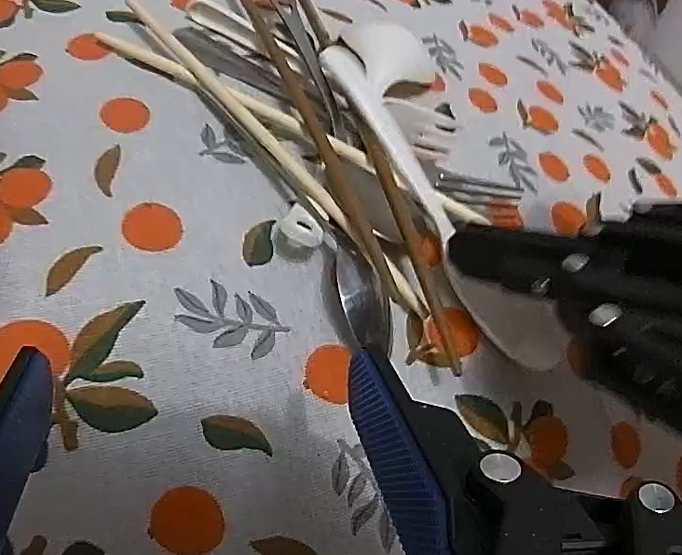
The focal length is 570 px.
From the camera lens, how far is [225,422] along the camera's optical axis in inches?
6.59

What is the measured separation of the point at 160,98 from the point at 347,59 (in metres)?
0.085

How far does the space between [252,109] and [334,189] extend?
0.053 metres

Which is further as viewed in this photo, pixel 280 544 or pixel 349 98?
pixel 349 98

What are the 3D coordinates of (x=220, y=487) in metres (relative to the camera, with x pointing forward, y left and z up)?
(0.157, 0.032, -0.062)

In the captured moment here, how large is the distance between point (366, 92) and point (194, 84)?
7.6 centimetres

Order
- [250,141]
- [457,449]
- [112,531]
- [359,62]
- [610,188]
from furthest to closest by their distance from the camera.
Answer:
1. [610,188]
2. [359,62]
3. [250,141]
4. [112,531]
5. [457,449]

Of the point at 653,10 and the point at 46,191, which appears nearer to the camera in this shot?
the point at 46,191

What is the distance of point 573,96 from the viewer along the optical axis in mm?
346

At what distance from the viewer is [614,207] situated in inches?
11.66

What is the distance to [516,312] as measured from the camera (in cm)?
20.4

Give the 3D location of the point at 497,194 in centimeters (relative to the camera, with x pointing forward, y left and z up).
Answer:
(26.4, -7.6, 3.7)

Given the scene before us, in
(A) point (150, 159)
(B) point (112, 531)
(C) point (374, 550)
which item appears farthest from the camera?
(A) point (150, 159)

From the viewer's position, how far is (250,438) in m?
0.167

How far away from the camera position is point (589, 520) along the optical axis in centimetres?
7.3

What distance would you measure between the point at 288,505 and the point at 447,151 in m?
0.174

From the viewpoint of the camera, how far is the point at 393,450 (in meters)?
0.093

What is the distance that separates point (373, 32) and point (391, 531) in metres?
0.223

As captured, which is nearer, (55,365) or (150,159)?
(55,365)

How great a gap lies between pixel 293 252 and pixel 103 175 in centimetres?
7.6

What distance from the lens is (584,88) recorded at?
0.360m

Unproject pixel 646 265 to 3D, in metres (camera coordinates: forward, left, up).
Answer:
(0.174, -0.104, 0.001)

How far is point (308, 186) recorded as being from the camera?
215 millimetres
